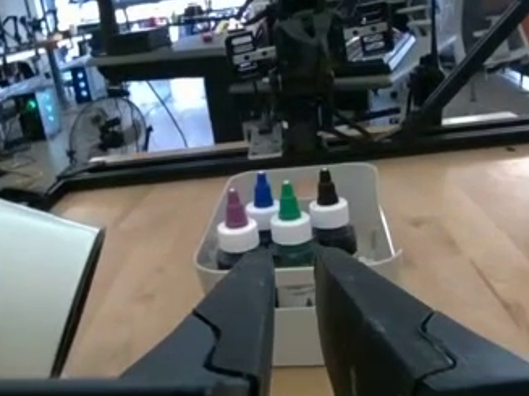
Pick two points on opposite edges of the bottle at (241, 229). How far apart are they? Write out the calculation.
True span ≈ 2.7 cm
Opposite edges: (217, 229), (258, 229)
Span in pixels = 258 - 217 = 41 px
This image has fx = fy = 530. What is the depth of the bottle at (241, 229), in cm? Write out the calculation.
Distance from the camera = focal length * true span / span in pixels = 530 * 2.7 / 41 = 34.9 cm
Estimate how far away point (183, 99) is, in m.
3.530
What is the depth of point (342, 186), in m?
0.486
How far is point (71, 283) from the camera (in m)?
0.285
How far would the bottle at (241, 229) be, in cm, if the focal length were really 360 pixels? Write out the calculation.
Distance from the camera = focal length * true span / span in pixels = 360 * 2.7 / 41 = 23.7 cm
